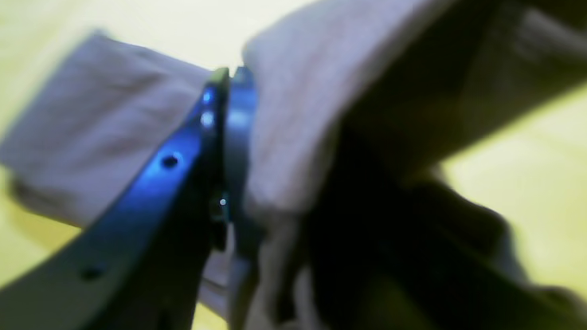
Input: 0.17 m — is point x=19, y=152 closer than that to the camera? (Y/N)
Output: N.
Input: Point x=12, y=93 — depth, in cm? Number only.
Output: 33.3
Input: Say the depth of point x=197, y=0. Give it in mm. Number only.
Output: 352
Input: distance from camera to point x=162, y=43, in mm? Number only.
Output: 339
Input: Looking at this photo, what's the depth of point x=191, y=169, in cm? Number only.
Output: 8.1
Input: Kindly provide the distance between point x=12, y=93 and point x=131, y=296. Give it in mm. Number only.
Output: 353
